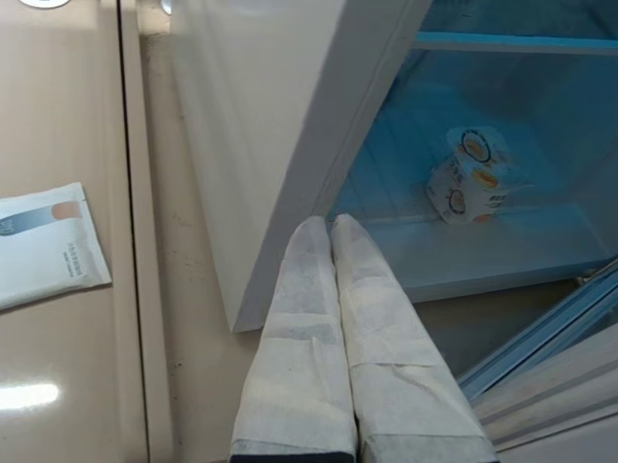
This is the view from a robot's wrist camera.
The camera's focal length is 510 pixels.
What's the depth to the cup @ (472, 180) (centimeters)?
Roughly 38.7 centimeters.

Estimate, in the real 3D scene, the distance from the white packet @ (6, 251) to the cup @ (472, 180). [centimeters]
About 36.2 centimeters.

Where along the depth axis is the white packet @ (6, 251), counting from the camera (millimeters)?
Estimated at 387 millimeters.

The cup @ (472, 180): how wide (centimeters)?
6.8 centimeters wide.

